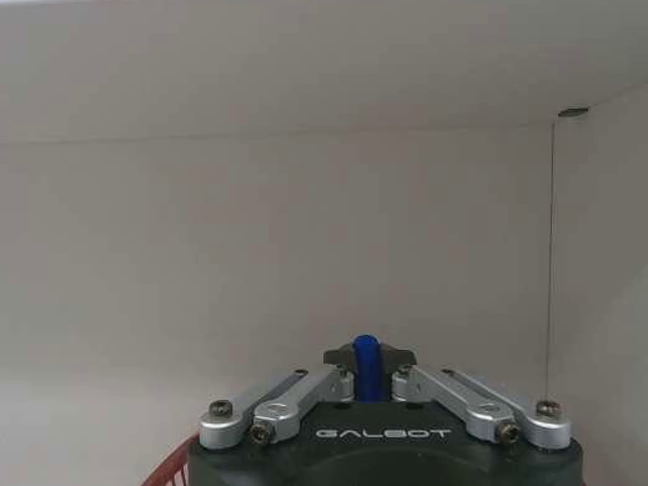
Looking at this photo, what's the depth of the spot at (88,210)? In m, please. 0.360 m
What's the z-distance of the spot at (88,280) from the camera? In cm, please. 36.4 cm
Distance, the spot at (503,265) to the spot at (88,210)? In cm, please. 29.5 cm
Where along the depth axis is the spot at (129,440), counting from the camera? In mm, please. 370 mm
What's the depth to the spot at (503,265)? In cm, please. 32.0 cm
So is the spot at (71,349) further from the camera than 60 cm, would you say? no
